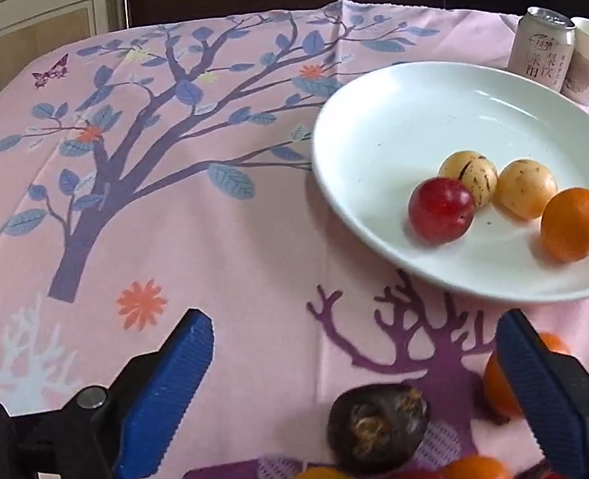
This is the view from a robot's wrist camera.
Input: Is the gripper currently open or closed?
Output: Open
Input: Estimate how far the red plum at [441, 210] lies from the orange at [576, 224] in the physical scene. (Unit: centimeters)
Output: About 8.3 cm
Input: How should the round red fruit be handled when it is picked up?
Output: Grip it gently to avoid bruising
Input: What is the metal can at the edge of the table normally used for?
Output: Holding a beverage
